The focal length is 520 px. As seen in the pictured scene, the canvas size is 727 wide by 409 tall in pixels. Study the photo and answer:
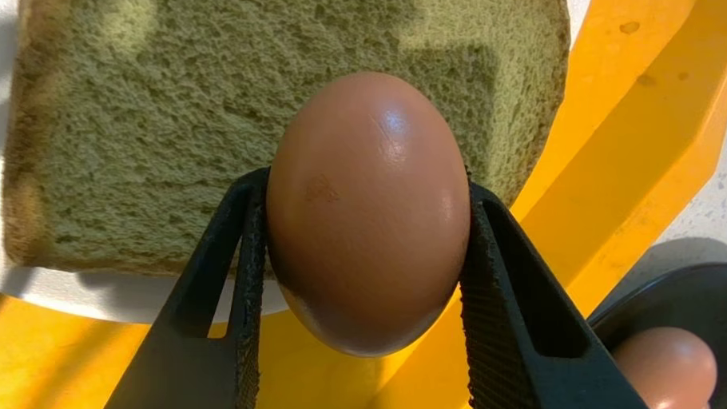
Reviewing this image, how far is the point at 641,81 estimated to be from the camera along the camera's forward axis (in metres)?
0.21

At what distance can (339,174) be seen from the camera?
0.09m

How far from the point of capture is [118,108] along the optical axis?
0.345 ft

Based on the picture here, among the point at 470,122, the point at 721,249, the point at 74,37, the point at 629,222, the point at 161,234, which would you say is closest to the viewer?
the point at 74,37

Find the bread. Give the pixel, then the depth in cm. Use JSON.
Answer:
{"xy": [246, 72], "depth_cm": 11.3}

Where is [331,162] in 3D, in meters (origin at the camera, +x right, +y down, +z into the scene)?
(-0.006, -0.008, 0.094)

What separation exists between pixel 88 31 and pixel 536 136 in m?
0.12

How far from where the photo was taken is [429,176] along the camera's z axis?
0.10 m

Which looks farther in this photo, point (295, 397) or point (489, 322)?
point (295, 397)

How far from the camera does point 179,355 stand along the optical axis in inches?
3.00

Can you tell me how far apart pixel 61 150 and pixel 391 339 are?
7.9cm

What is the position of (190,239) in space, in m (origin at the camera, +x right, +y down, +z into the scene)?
(-0.043, 0.009, 0.125)

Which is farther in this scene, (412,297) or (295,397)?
(295,397)

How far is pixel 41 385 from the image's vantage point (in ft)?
0.50

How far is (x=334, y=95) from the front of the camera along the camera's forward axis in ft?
0.33

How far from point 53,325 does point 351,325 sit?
0.10 m

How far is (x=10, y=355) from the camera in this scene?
14.4cm

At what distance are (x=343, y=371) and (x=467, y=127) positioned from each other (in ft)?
0.39
